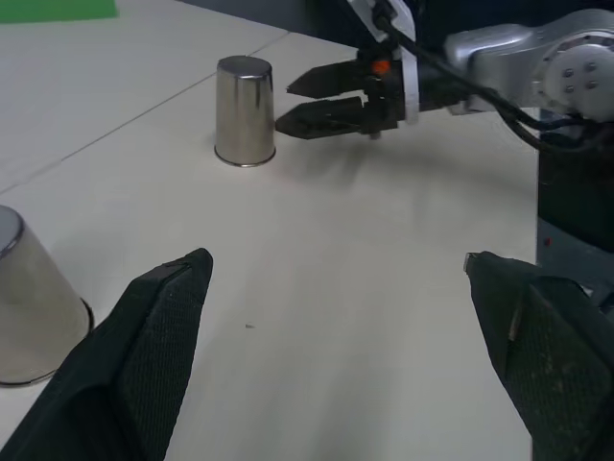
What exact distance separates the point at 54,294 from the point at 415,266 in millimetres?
225

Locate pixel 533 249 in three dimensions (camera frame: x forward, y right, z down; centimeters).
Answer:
(31.0, 18.7, 1.4)

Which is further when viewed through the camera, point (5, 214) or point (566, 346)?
point (5, 214)

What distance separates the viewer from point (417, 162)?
379 millimetres

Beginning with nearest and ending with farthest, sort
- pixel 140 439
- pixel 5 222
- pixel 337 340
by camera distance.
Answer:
pixel 140 439 < pixel 5 222 < pixel 337 340

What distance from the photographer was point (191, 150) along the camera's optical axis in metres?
0.356

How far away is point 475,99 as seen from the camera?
0.899 ft

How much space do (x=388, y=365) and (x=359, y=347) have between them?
0.062 feet

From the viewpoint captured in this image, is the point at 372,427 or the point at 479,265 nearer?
the point at 479,265

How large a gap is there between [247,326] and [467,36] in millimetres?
251

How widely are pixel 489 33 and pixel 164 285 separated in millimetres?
289

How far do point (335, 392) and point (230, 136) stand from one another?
0.759 feet

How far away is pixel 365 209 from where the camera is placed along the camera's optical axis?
319 millimetres

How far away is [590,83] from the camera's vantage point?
9.43 inches

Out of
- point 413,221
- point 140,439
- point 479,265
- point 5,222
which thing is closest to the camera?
point 140,439

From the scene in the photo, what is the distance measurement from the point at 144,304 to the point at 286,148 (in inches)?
12.58

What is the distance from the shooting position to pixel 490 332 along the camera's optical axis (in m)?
0.088

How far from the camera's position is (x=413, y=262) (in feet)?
0.922

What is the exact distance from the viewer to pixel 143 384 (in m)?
0.063

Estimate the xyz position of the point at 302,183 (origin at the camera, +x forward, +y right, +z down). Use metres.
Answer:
(0.337, -0.004, -0.043)

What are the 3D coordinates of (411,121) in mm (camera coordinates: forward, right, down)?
(278, 76, -81)

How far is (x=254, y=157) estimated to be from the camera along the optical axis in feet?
1.134
